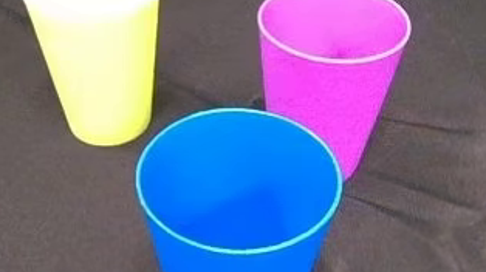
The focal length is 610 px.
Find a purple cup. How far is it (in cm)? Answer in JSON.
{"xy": [331, 37], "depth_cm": 29.4}
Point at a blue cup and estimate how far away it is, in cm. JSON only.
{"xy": [239, 186], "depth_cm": 23.2}
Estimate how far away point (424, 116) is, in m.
0.34
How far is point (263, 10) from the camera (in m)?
0.26
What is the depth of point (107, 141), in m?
0.32
